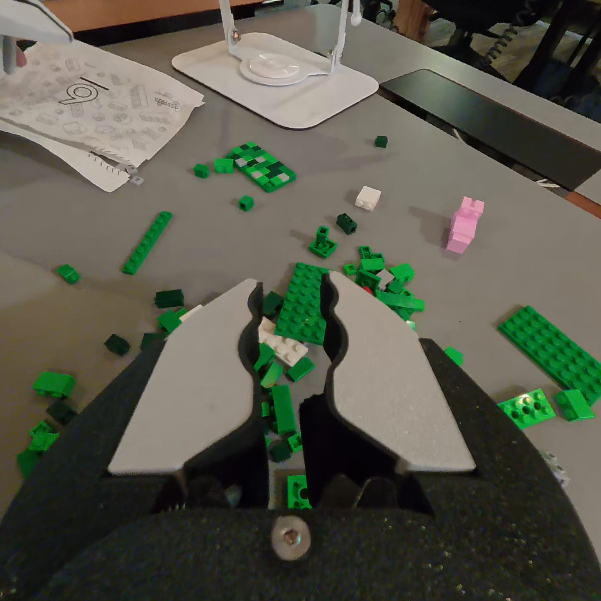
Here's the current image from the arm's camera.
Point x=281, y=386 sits 18.6 cm from the camera.
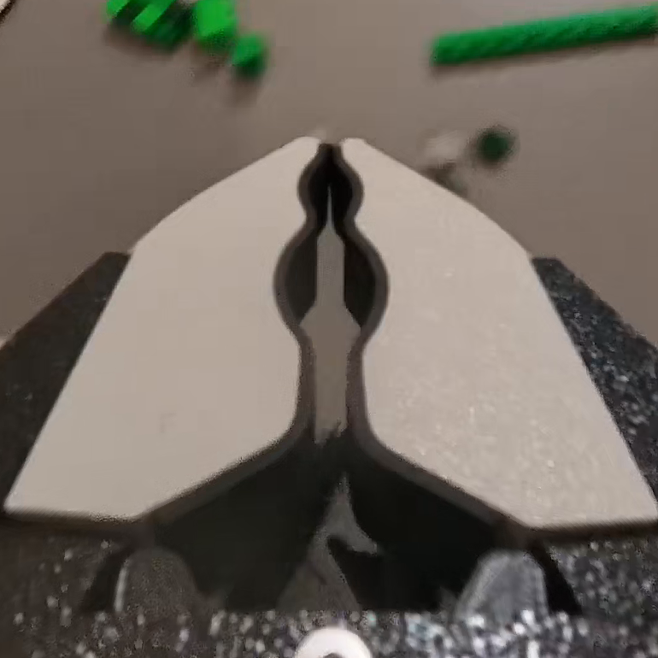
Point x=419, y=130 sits 18.8 cm from the camera.
